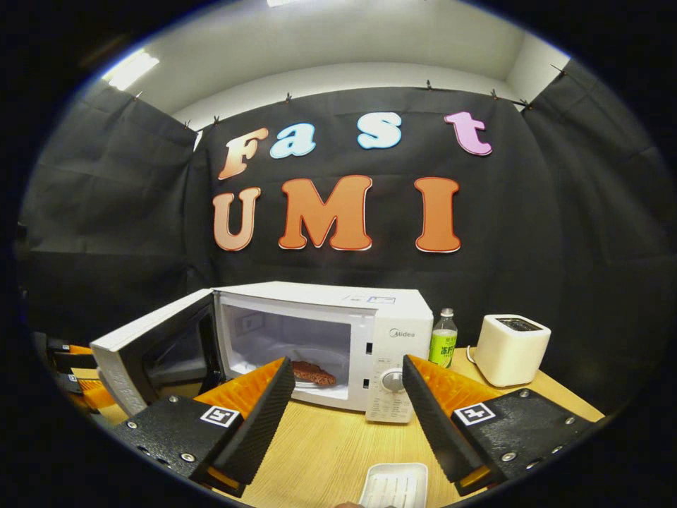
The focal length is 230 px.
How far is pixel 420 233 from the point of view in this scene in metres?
0.730

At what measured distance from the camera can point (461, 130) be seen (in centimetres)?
69.6

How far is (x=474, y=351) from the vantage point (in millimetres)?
570

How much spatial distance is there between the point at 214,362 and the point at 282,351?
20.6cm

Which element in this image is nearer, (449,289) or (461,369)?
(461,369)

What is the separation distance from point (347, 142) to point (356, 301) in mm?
752

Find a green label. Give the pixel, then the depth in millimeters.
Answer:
(443,339), 447 millimeters

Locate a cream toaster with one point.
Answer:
(512, 349)

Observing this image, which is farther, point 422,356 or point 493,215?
point 493,215

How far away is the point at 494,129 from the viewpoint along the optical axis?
2.141 ft

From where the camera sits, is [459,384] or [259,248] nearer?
[459,384]

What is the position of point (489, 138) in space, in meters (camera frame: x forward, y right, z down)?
(0.662, 0.619, -0.555)

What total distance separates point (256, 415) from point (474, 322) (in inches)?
31.78

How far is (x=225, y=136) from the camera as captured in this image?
38.08 inches

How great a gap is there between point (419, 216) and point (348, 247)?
28.2cm

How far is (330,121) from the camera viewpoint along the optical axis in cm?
84.7

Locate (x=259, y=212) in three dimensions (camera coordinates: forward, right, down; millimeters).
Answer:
(883, -328, -199)

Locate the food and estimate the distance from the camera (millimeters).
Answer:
(313,371), 414 millimeters

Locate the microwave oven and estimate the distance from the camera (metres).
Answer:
[324,339], 0.565 metres

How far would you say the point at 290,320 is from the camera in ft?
1.985

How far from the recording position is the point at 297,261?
2.745 feet
